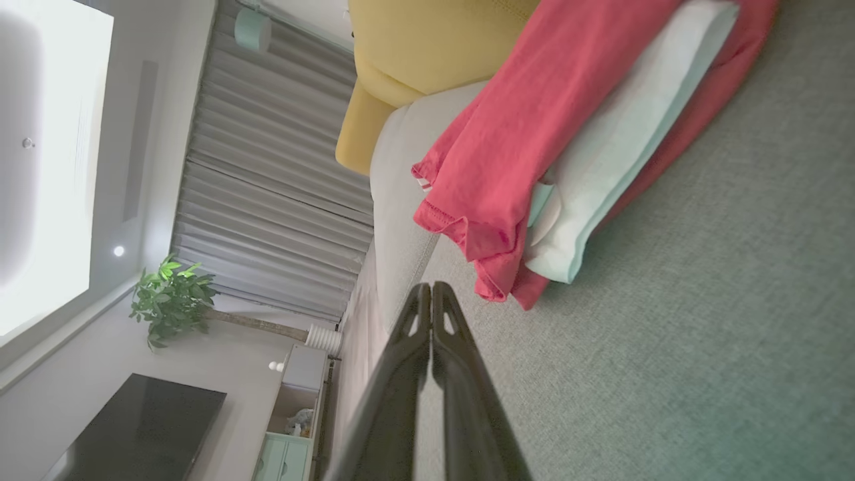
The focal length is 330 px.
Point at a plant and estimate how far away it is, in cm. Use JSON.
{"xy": [170, 298], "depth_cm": 282.8}
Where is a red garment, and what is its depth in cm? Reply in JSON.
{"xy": [586, 37], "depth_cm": 14.7}
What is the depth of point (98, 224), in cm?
276.0
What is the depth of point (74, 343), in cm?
255.5
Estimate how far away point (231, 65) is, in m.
2.990
